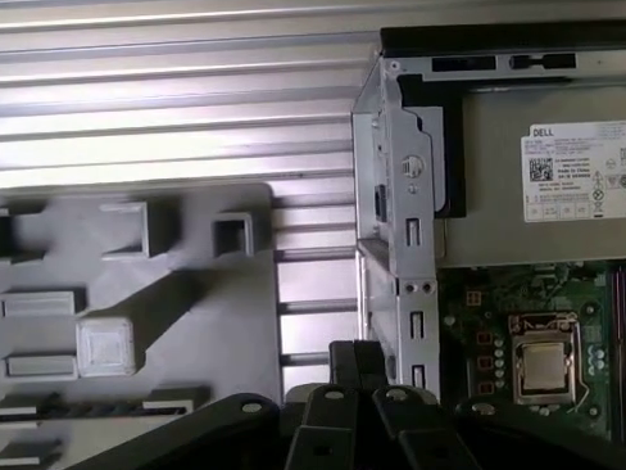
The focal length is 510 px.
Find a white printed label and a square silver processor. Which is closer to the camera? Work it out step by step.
White printed label: at (607, 170), depth ≈ 22.1 cm
Square silver processor: at (539, 364), depth ≈ 36.1 cm
Depths: 22.1 < 36.1
Closer to the camera: white printed label
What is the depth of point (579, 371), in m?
0.362
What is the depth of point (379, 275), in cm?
26.2
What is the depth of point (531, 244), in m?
0.221
